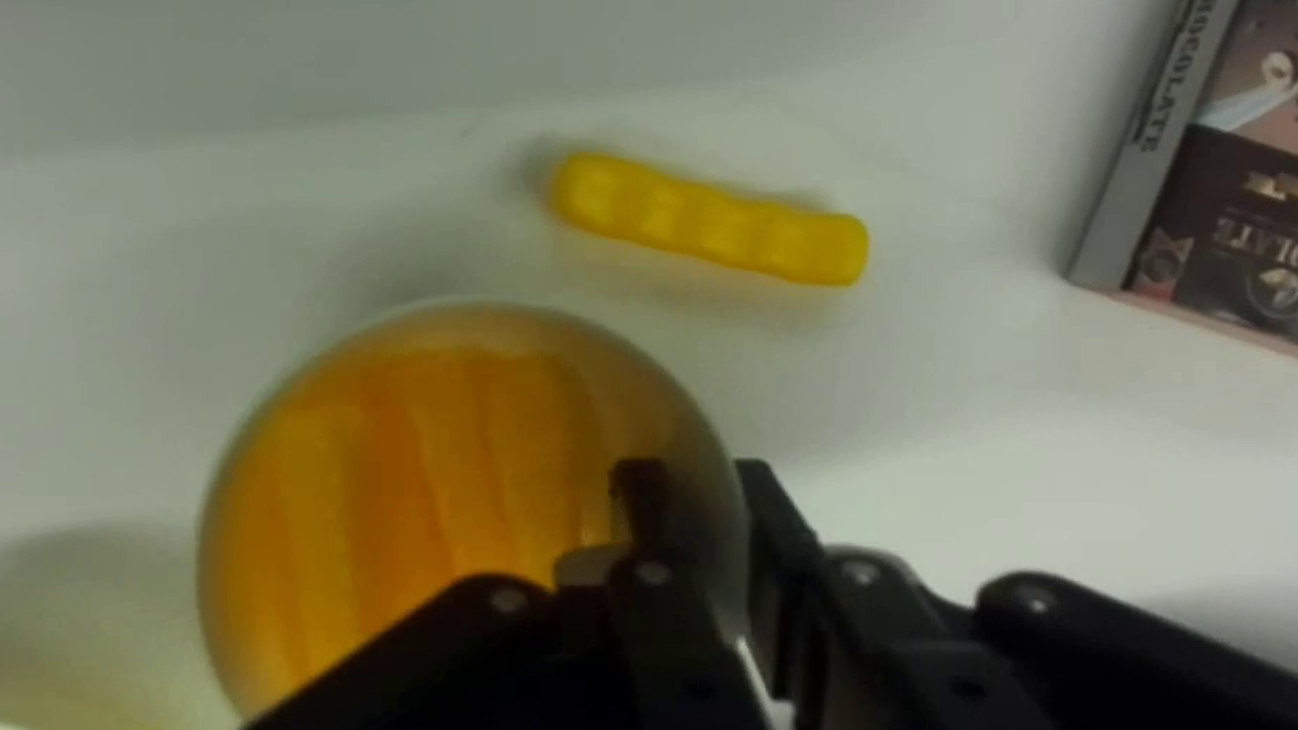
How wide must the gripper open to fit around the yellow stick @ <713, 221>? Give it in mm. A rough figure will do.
12mm.

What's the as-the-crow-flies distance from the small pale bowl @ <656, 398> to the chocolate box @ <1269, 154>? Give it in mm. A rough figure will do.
100mm.

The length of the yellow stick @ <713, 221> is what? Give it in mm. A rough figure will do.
53mm.

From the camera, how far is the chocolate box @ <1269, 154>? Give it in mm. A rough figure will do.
159mm.

